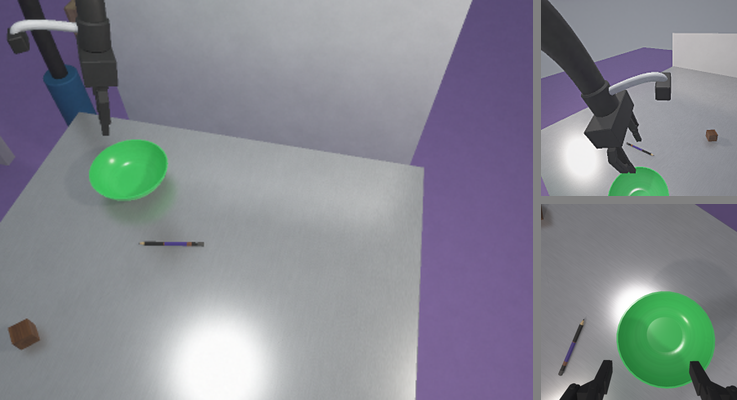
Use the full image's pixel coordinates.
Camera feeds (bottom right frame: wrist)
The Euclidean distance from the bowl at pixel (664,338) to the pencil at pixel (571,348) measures 193 millimetres.
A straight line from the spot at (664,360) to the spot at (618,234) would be 263 millimetres long.
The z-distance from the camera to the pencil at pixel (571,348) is 378 millimetres.
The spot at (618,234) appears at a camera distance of 364 millimetres.
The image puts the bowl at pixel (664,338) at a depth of 352 millimetres.
